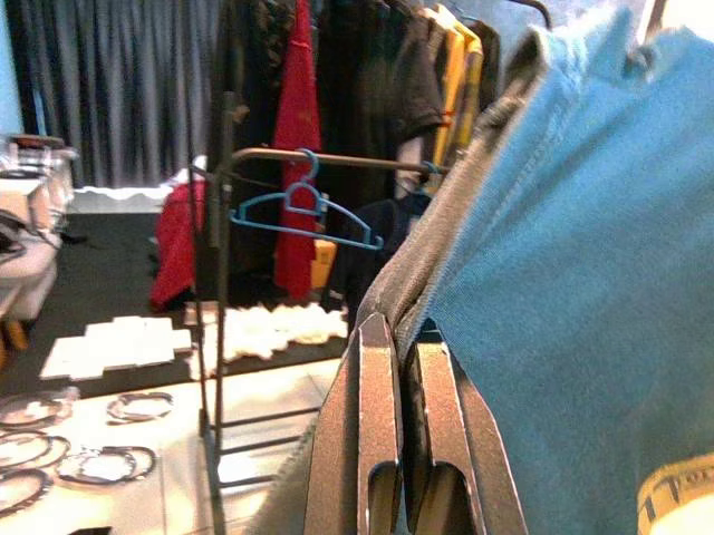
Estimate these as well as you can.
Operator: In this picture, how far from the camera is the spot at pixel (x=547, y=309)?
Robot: 0.124m
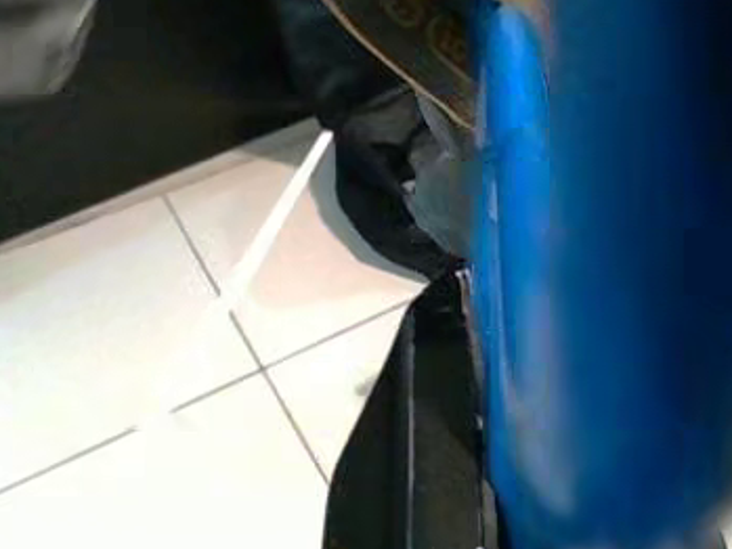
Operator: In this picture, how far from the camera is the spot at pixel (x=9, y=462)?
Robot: 1.115m
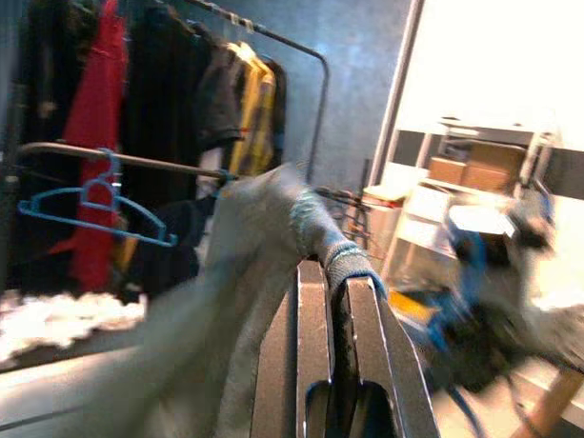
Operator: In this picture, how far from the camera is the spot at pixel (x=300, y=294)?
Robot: 0.081m
